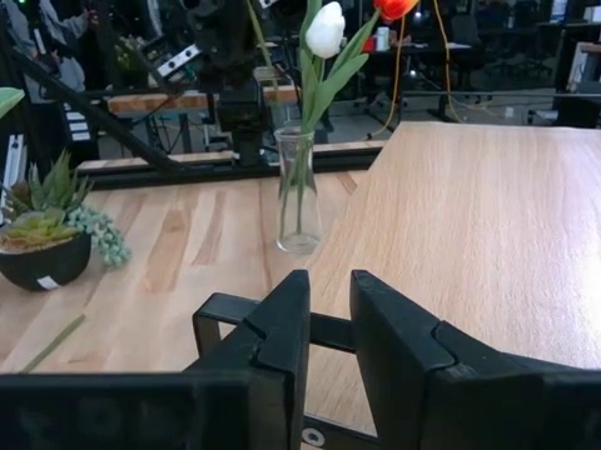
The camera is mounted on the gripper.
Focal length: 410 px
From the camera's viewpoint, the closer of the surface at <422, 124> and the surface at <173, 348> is the surface at <173, 348>.
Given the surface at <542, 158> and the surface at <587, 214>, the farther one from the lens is the surface at <542, 158>.
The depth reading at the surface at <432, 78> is 4378 millimeters.
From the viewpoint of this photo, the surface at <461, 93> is 4485 millimeters away.
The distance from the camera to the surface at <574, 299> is 173 millimeters.
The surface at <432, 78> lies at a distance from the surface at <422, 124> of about 4400 millimeters.
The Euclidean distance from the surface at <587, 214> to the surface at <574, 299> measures 97 millimeters.
